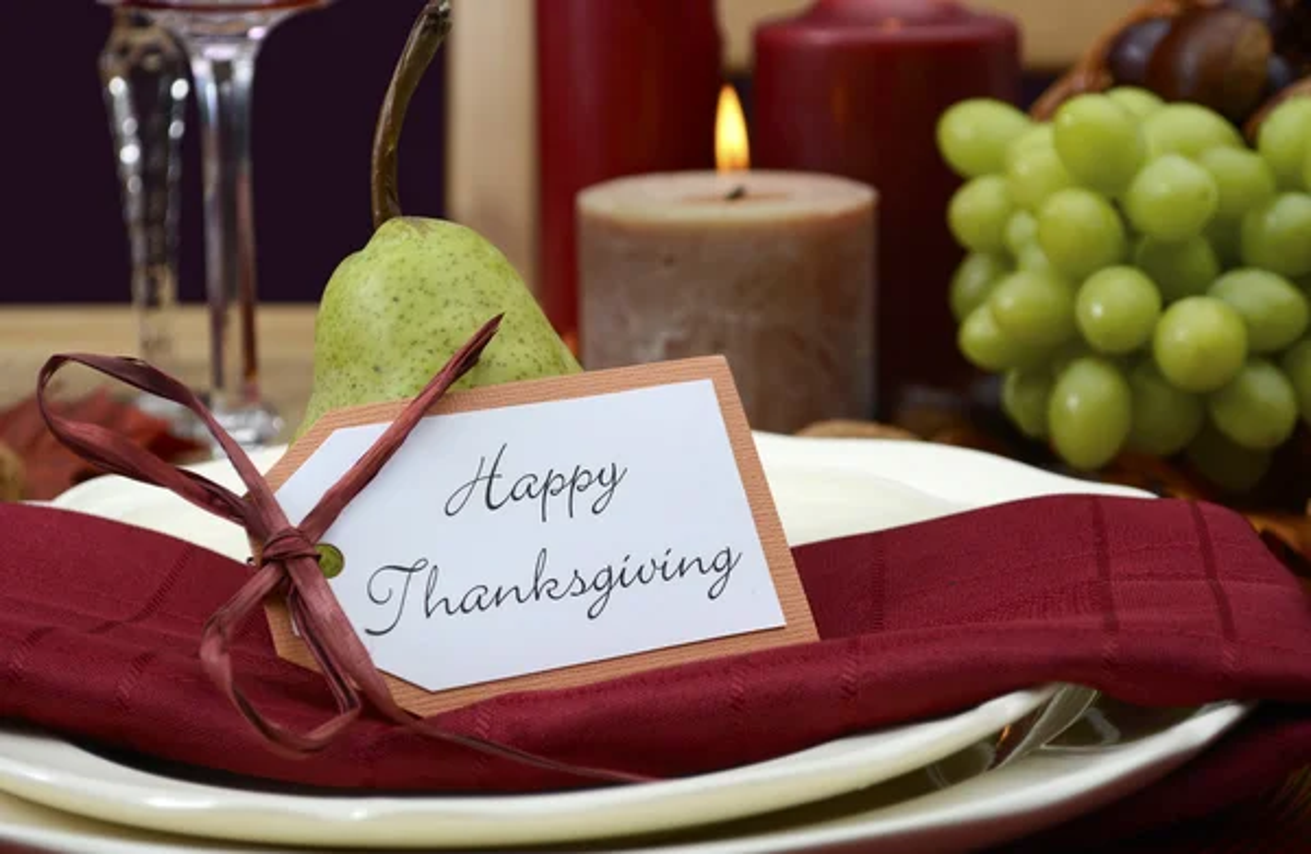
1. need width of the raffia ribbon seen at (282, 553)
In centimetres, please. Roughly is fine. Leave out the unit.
7
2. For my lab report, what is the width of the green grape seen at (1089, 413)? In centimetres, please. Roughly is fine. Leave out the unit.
2
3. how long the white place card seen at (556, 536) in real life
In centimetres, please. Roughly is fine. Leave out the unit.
8
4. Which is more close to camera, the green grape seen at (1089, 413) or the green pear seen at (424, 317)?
green pear
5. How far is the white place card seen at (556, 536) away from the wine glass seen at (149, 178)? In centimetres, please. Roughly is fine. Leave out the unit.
38
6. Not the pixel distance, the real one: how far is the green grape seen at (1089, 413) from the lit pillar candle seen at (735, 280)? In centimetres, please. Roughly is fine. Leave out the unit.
11
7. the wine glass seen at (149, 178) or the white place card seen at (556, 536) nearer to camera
white place card
